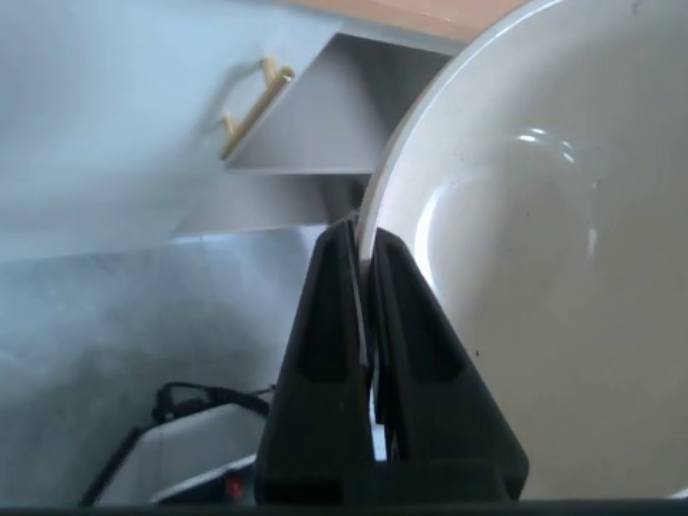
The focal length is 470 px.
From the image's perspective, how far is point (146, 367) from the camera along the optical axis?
856 millimetres

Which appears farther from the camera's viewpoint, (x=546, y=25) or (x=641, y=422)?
(x=641, y=422)

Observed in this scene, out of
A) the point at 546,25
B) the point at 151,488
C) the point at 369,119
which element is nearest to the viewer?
the point at 546,25

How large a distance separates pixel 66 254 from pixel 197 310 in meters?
0.276

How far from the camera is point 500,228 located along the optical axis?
171 millimetres

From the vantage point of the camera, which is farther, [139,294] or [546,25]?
[139,294]

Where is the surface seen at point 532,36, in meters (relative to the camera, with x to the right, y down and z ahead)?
(0.051, -0.060, 0.128)

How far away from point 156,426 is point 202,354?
0.906ft

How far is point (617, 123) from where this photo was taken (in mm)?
160

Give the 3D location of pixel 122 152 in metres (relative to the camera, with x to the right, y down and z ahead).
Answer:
(-0.196, -0.093, 0.402)

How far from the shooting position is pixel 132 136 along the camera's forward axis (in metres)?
0.376

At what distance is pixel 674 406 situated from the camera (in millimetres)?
159

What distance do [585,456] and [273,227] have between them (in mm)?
824

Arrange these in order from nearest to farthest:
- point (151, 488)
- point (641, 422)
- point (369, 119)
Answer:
point (641, 422)
point (151, 488)
point (369, 119)

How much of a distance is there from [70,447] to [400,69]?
85.9 centimetres

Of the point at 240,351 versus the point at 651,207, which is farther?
the point at 240,351

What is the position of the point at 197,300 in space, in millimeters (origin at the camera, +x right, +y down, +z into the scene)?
(-303, 86, 941)

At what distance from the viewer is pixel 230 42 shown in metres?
0.285

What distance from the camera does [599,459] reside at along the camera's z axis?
0.503 ft

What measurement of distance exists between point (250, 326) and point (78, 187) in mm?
582

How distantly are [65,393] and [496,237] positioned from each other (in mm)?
839

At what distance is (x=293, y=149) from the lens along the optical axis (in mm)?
679

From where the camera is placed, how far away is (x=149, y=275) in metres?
0.896
